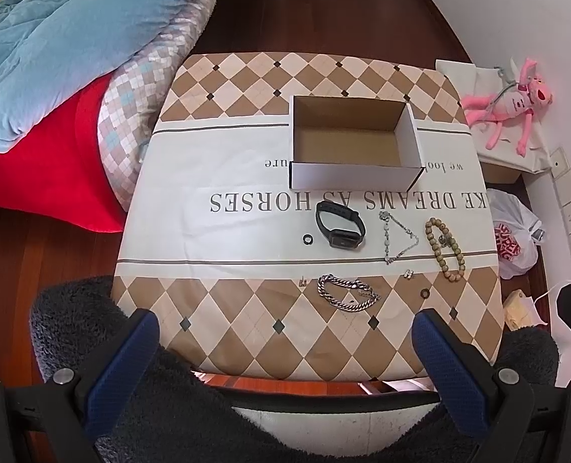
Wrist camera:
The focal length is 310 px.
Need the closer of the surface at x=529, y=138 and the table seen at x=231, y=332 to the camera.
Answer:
table seen at x=231, y=332
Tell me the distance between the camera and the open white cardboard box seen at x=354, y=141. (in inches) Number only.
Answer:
18.3
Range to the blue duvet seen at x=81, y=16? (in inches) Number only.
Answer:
15.1
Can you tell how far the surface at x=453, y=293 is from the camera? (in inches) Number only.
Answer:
15.1
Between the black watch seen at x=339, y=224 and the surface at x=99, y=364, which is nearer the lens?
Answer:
surface at x=99, y=364
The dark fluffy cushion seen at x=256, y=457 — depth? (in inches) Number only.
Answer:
10.4
